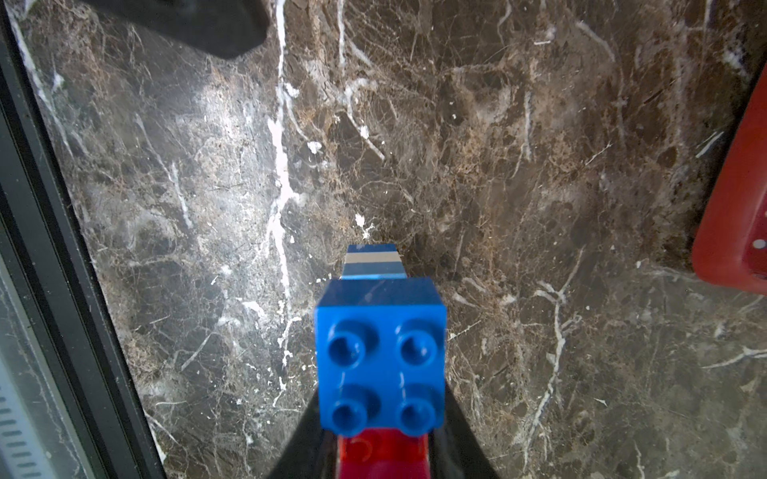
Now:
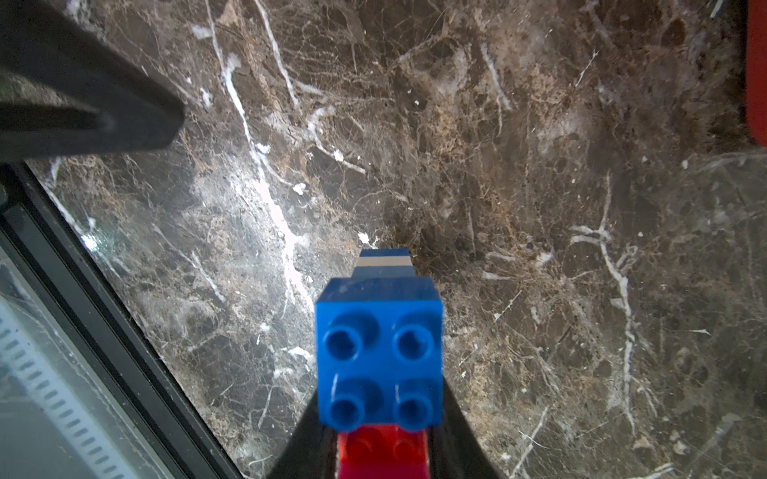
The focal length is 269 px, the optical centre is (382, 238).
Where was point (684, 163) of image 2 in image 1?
[638, 263]
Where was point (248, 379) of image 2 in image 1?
[187, 317]
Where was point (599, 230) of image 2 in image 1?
[559, 292]
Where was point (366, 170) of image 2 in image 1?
[385, 157]
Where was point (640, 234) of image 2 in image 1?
[587, 307]
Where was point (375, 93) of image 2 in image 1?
[420, 89]
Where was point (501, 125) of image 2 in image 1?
[517, 170]
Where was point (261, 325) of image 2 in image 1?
[223, 266]
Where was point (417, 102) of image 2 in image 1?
[455, 116]
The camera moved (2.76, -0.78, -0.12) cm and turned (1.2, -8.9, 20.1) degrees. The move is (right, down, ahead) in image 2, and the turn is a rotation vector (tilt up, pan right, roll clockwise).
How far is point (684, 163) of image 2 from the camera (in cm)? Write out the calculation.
Match in image 1: (638, 263)
Lens distortion: small
Corrected for the turn = (638, 263) rotated by (-1.2, 8.9, -20.1) degrees = (723, 159)
Parallax in x = 723 − 684 = 39 px
Pixels from centre = 723 − 382 = 341 px
Depth = (focal length × move right − pixels from centre × move ahead) ÷ parallax = (269 × 2.76 − 341 × (-0.12)) ÷ 39 = (742.44 − (-40.92)) ÷ 39 = 783.36 ÷ 39 = 20.1 cm
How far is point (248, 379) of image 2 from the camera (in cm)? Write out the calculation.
Match in image 1: (187, 317)
Lens distortion: small, but non-square pixels can throw off triangulation
Estimated depth ≈ 25.0 cm
